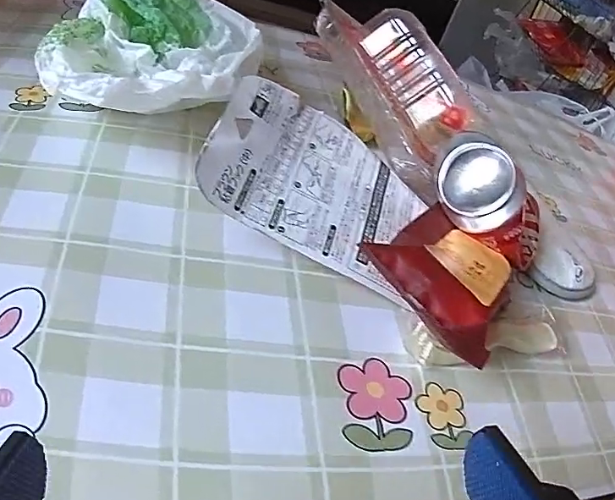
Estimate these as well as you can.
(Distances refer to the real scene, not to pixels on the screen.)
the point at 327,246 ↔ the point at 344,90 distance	0.232 meters
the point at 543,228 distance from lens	0.406 meters
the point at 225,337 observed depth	0.254 meters
